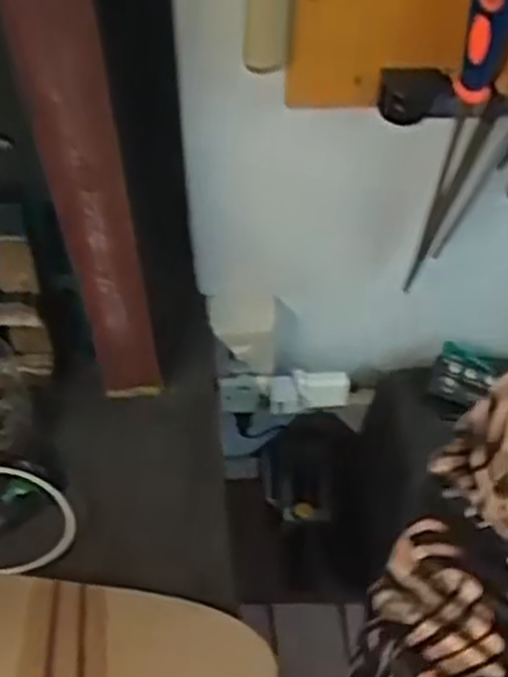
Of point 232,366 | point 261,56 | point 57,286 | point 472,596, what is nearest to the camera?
point 472,596

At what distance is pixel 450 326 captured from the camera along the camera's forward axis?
2.987 feet

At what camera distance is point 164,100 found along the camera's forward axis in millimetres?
669

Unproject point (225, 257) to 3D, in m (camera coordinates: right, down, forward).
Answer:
(-0.027, -0.075, 0.813)

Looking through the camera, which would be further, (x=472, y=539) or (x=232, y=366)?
(x=232, y=366)

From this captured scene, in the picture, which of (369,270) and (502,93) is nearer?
(502,93)

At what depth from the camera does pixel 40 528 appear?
73.0 cm

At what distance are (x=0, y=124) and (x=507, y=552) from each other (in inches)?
19.95

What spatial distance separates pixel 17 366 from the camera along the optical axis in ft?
2.591

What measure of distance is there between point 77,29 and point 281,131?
7.61 inches

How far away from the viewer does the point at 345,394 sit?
93.0 centimetres

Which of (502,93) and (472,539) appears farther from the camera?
(502,93)

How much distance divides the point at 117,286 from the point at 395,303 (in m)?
0.312

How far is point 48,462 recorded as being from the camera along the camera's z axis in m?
0.763

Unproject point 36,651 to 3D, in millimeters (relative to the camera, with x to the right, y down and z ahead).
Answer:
(-148, 212, 527)

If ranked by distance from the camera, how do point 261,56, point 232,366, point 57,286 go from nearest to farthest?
1. point 261,56
2. point 57,286
3. point 232,366

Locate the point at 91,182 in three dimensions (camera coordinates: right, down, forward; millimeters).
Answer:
(-114, -105, 598)

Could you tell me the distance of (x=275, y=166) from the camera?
2.288 ft

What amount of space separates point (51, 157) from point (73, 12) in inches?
4.25

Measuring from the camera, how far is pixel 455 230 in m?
0.746

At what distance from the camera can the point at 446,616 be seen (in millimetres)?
333

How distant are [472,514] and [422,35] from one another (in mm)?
350

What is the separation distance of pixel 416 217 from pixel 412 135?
0.118 metres
